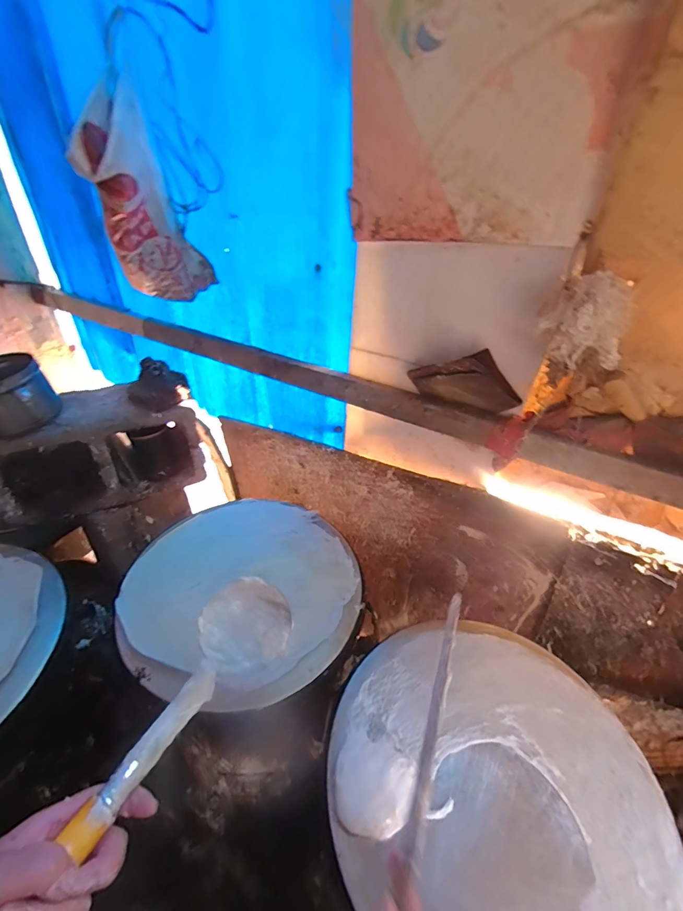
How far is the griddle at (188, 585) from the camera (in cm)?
63.6
